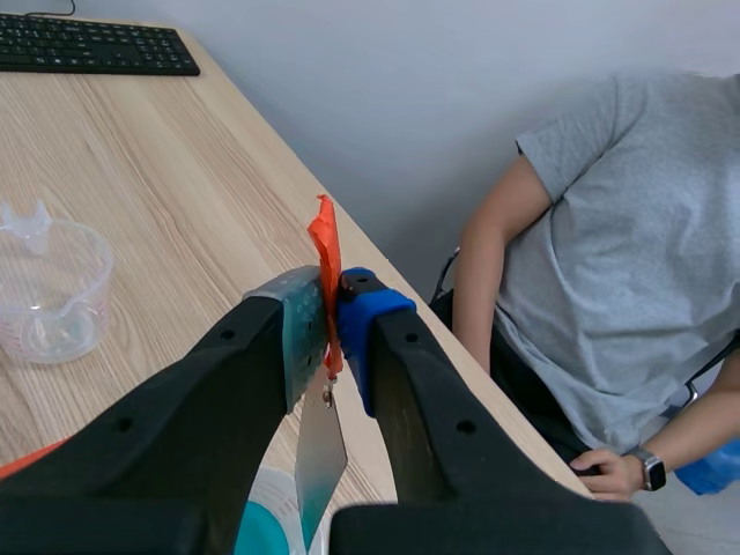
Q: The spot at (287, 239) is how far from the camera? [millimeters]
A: About 551 mm.
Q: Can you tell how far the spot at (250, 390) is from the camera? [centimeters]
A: About 8.9 cm.
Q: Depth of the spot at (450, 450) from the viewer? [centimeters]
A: About 6.2 cm.
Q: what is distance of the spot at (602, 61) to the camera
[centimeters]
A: About 80.0 cm.
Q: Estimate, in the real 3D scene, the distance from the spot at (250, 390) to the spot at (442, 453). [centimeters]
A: About 4.3 cm.
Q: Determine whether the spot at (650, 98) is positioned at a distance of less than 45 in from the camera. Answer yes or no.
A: Yes.
